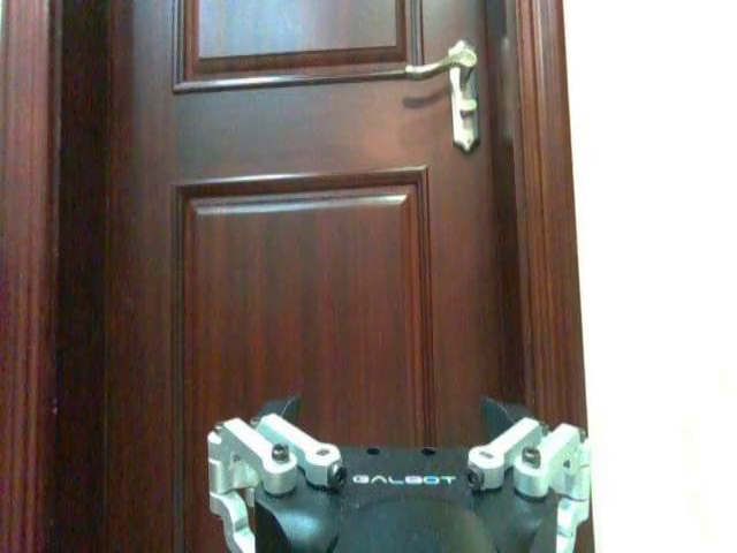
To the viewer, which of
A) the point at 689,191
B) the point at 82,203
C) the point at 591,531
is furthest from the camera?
the point at 82,203

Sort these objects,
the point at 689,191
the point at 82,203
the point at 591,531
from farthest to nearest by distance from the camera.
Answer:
the point at 82,203
the point at 689,191
the point at 591,531

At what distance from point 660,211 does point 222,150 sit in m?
0.698

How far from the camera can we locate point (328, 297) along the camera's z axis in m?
0.642

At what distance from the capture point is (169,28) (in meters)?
0.680

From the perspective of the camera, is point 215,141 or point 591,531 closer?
point 591,531

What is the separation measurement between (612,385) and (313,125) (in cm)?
55.9

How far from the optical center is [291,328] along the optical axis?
25.25 inches

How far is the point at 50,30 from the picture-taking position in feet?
1.879

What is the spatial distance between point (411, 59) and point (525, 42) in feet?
0.649

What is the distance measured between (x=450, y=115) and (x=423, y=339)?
29.5 cm

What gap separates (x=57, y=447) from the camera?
55.4 centimetres

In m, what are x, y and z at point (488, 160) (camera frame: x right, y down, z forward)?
(0.198, -0.157, 0.639)

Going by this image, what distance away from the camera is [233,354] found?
642 millimetres

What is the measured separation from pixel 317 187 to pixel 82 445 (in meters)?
0.488

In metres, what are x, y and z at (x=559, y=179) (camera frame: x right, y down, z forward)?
(0.261, -0.109, 0.523)

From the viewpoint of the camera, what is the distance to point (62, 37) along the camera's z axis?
1.926 feet

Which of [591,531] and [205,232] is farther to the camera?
[205,232]

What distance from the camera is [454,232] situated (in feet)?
2.101

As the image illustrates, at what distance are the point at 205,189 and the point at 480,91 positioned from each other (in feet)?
1.638

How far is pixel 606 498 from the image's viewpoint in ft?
1.678

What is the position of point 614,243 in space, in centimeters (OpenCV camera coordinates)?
(34.5, -4.2, 53.2)
